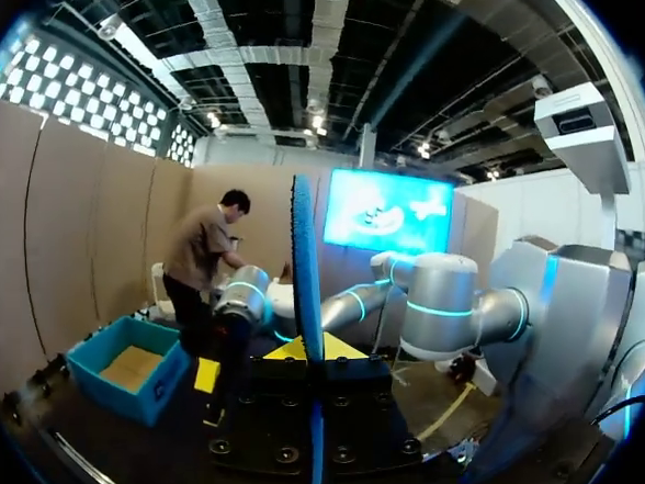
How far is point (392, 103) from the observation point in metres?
4.372

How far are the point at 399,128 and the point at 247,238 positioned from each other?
5.635 m

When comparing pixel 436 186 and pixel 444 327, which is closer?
pixel 444 327

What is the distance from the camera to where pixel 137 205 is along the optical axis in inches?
73.47

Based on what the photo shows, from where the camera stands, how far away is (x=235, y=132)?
6524 mm

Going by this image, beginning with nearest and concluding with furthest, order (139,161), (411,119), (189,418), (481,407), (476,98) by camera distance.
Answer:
(189,418), (481,407), (139,161), (476,98), (411,119)

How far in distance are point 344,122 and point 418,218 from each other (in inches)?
216.48

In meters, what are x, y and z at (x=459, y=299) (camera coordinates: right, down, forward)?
(0.209, 0.086, 0.303)

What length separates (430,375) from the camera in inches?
74.49

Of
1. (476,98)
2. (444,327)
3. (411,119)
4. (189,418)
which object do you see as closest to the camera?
(444,327)

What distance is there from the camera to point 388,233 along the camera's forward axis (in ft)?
6.080

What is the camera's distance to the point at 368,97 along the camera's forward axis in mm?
4812

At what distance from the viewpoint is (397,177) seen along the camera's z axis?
1768 mm

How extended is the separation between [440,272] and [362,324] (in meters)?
2.164

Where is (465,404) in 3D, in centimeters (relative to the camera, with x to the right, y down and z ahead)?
(127.0, 141.9, 136.9)

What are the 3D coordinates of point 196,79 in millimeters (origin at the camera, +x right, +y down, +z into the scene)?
(-3089, -4055, 4075)

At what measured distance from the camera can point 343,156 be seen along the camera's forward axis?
23.787ft

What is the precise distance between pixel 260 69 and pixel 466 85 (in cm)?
442.7

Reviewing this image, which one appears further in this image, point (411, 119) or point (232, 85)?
point (411, 119)

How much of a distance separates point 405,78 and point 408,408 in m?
5.052

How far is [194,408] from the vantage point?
48.0cm

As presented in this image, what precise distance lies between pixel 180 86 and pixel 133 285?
195.04 inches

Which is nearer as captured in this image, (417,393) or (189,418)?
(189,418)
